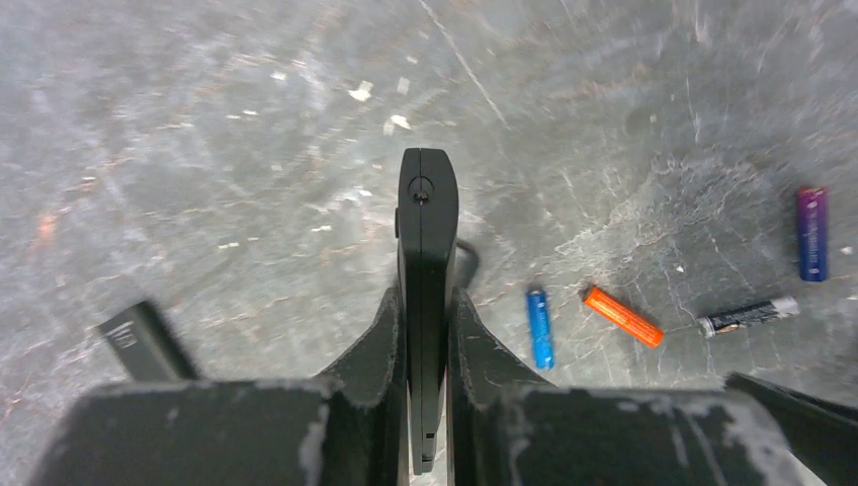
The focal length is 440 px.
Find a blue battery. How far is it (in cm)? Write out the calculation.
Pixel: (537, 299)
Edge pixels: (535, 285), (544, 368)
Apparent span = sqrt((544 - 535)^2 + (368 - 285)^2) = 83 px
Actual span: about 4.5 cm
Depth = focal length * actual span / apparent span = 440 * 4.5 / 83 = 23.9 cm
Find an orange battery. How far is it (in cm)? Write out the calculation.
Pixel: (600, 301)
Edge pixels: (587, 294), (659, 342)
Apparent span = sqrt((659 - 587)^2 + (342 - 294)^2) = 87 px
Actual span: about 4.4 cm
Depth = focal length * actual span / apparent span = 440 * 4.4 / 87 = 22.3 cm
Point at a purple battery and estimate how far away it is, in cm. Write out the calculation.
Pixel: (811, 199)
Edge pixels: (811, 187), (811, 280)
Apparent span = 280 - 187 = 93 px
Actual span: about 4.3 cm
Depth = focal length * actual span / apparent span = 440 * 4.3 / 93 = 20.3 cm
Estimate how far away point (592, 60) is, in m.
0.20
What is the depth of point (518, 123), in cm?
21.5
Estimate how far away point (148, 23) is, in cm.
23.7
